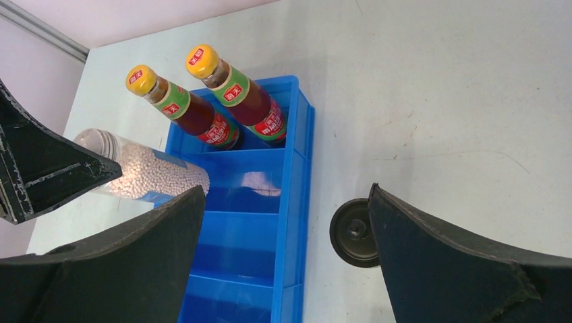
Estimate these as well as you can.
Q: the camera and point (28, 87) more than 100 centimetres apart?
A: No
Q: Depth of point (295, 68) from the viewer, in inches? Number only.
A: 18.7
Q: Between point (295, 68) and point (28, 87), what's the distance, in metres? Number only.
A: 0.647
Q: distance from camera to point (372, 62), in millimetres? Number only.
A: 424
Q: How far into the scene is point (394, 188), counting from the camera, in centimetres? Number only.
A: 36.3
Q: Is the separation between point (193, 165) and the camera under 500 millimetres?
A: Yes
